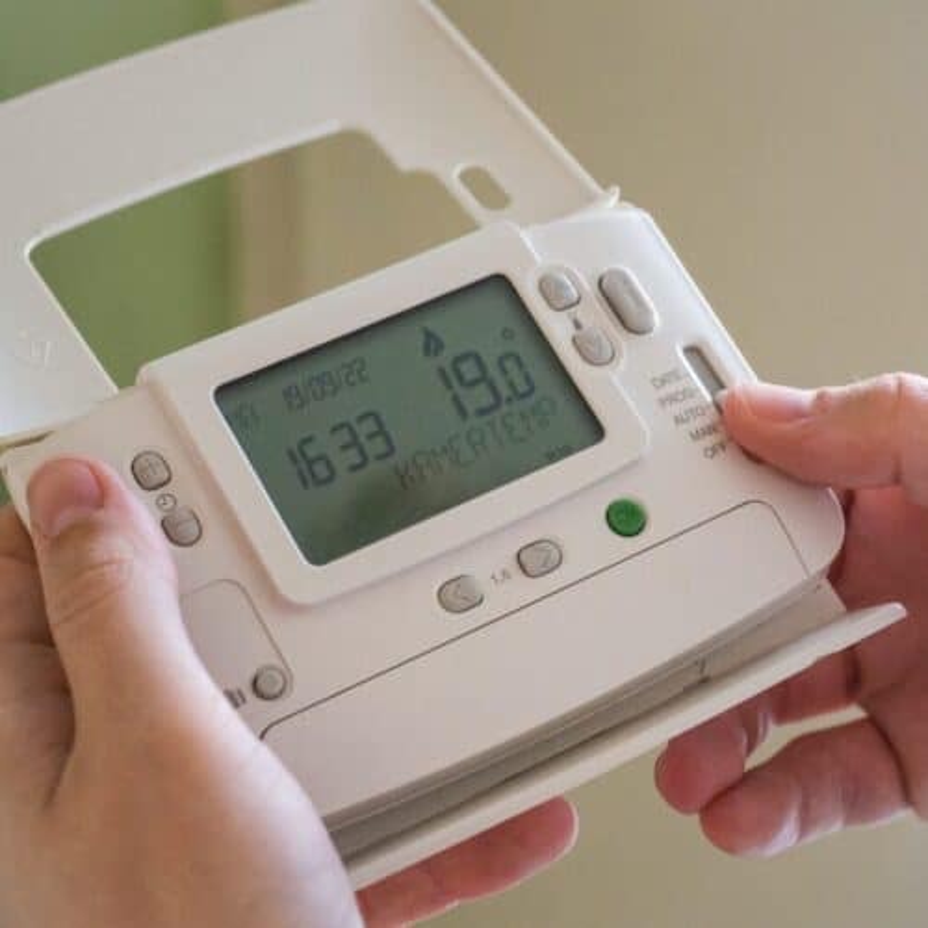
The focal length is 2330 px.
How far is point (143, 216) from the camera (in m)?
0.619
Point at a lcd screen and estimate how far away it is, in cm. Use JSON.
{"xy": [409, 418], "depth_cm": 44.0}
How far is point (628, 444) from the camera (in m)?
0.440
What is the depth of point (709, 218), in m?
0.589
